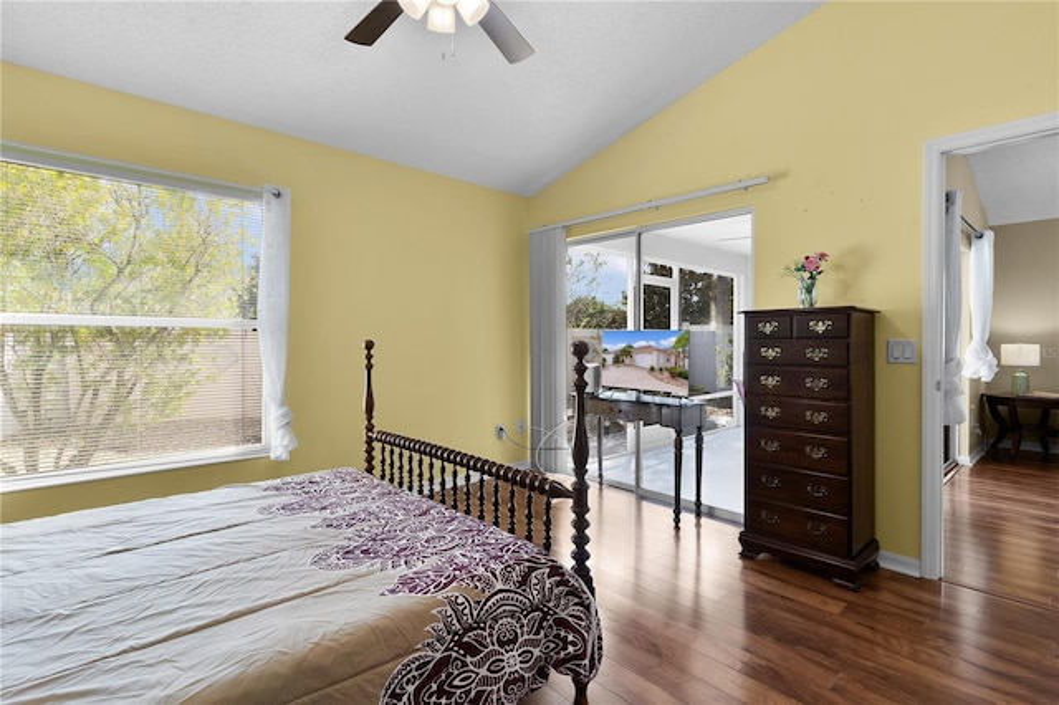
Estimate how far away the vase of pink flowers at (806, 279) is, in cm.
285.4
